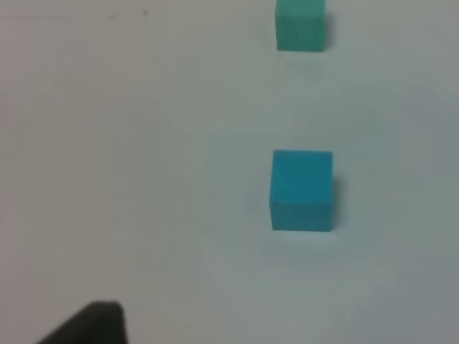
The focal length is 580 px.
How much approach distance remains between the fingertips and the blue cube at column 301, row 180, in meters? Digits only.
0.249
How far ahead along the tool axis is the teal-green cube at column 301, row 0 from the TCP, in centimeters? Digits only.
40.3
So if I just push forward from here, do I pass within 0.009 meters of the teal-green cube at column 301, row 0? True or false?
False.
